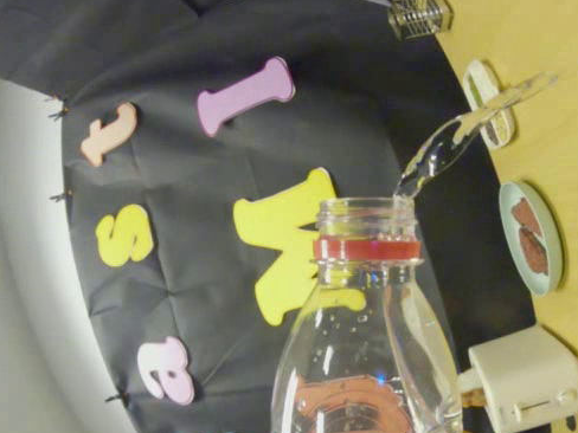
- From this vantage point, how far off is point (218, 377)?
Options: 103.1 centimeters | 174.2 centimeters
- 103.1 centimeters
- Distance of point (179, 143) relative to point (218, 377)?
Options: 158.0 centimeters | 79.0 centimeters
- 79.0 centimeters
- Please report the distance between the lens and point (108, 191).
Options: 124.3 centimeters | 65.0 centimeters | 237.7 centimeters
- 124.3 centimeters
